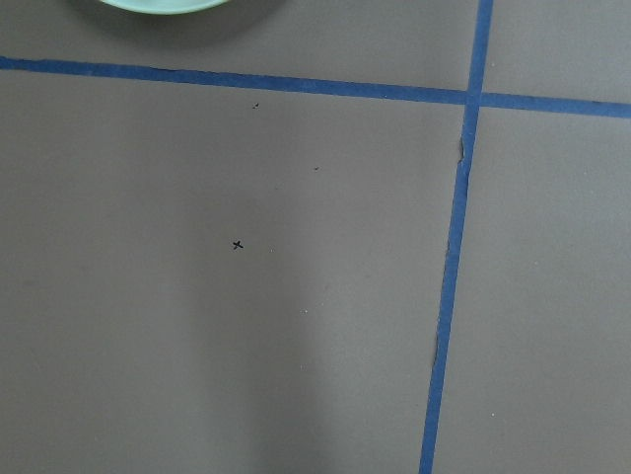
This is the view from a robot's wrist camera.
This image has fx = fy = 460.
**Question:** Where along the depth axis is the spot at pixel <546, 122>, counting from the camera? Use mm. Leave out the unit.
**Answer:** 332

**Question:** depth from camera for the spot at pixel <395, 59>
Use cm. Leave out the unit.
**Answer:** 33.3

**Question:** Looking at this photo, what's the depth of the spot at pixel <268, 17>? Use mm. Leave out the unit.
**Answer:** 334

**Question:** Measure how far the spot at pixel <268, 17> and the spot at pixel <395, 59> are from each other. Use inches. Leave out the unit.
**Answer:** 3.9

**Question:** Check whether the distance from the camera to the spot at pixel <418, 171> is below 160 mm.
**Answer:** no

